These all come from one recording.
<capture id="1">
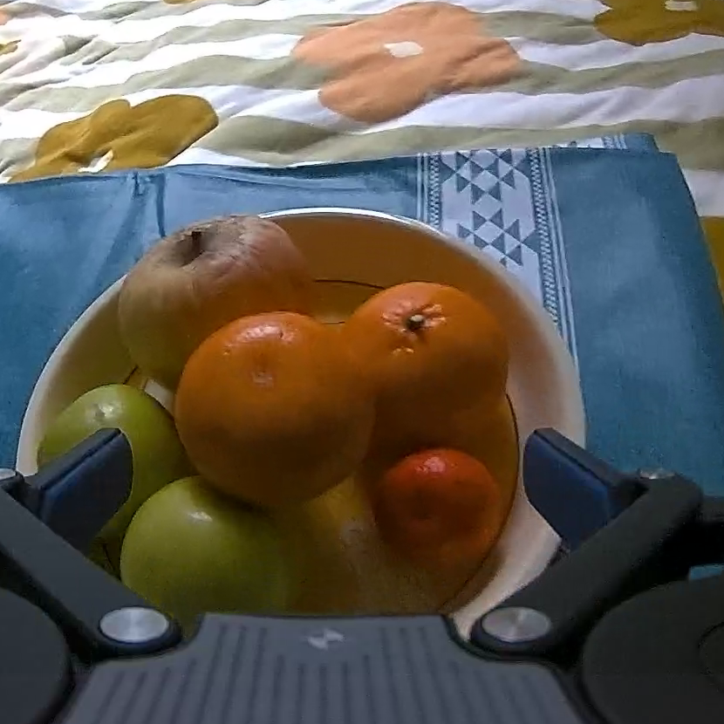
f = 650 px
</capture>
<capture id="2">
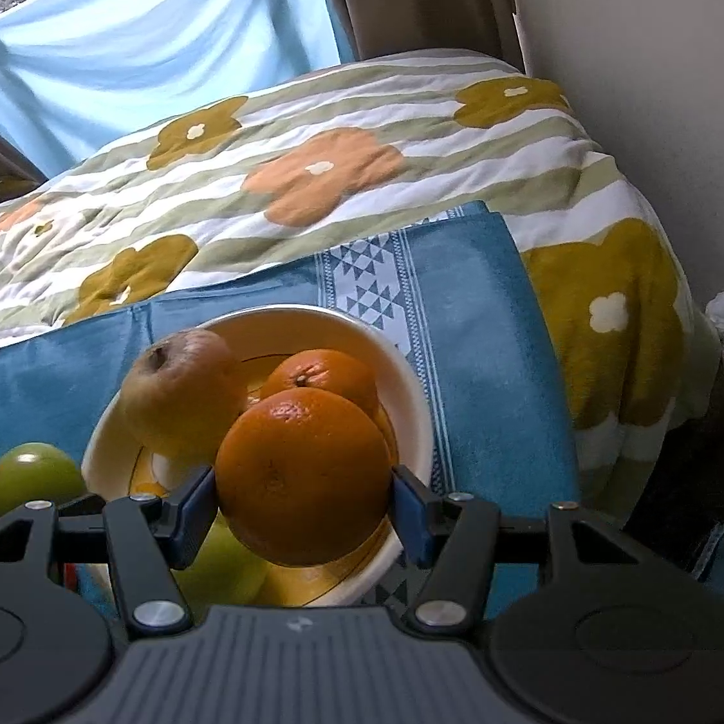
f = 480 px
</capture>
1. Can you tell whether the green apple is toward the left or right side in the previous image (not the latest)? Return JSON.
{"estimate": "left"}
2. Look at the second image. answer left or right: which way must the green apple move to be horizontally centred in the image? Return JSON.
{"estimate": "right"}
